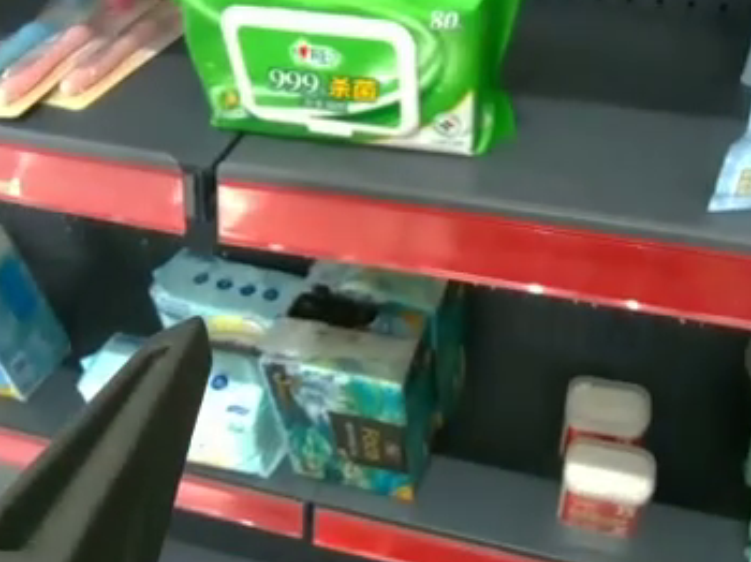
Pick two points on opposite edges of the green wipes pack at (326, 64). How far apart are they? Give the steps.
True span ~ 18.8 cm
Endpoints: (192, 64), (503, 64)
Apparent span = 503 - 192 = 311 px
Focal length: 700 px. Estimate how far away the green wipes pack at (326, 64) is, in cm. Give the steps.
Distance from the camera = focal length * true span / apparent span = 700 * 18.8 / 311 = 42.3 cm
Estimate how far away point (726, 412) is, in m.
0.771
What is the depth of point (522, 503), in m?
0.705
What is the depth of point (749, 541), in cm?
66.5
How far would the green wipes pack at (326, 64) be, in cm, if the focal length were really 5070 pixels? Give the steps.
Distance from the camera = focal length * true span / apparent span = 5070 * 18.8 / 311 = 306.5 cm
